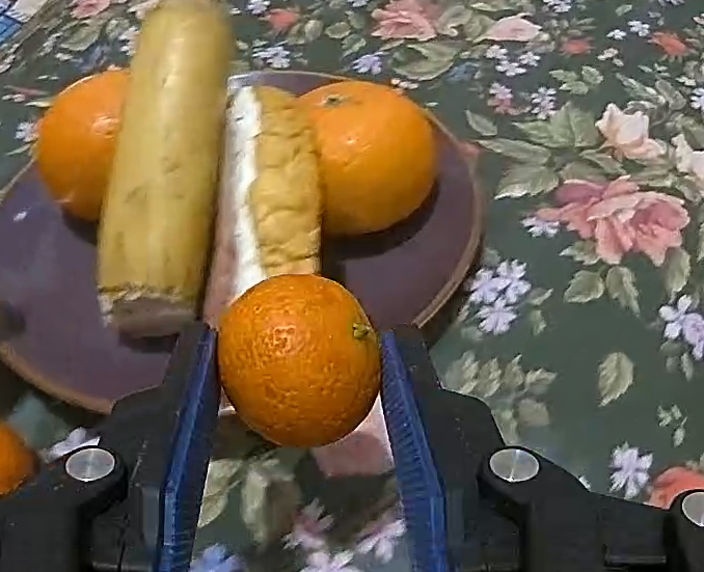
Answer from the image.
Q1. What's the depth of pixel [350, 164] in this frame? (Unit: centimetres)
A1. I'd estimate 20.6 centimetres.

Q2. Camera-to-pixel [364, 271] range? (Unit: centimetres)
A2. 22.2 centimetres.

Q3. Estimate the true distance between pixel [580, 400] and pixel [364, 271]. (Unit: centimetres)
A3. Around 8.5 centimetres, point to point.

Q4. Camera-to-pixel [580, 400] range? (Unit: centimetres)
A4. The camera is 18.8 centimetres from pixel [580, 400].

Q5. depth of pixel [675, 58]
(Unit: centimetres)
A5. I'd estimate 32.6 centimetres.

